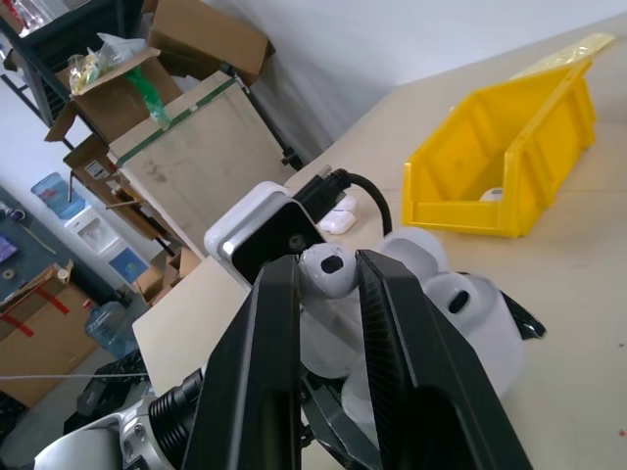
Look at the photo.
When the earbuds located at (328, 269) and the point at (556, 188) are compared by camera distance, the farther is the point at (556, 188).
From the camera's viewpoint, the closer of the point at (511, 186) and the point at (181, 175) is the point at (511, 186).
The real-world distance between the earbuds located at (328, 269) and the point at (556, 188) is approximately 34 centimeters.
